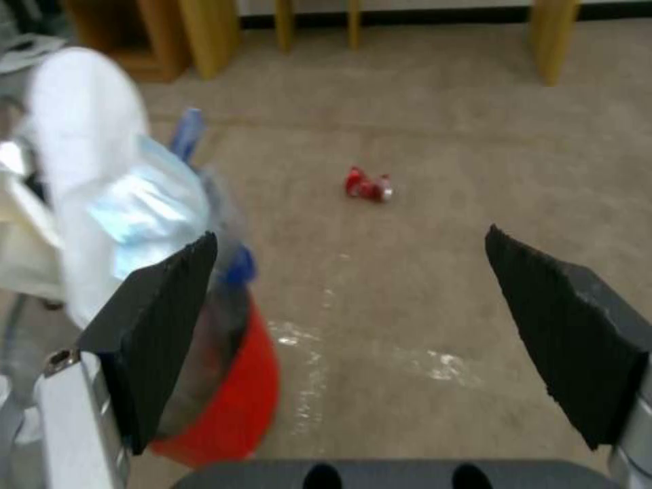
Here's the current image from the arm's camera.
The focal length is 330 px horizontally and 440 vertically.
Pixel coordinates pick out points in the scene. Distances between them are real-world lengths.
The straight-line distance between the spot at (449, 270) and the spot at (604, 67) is 962 mm.
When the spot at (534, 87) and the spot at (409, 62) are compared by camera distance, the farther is the spot at (409, 62).
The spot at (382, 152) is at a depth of 1007 mm.
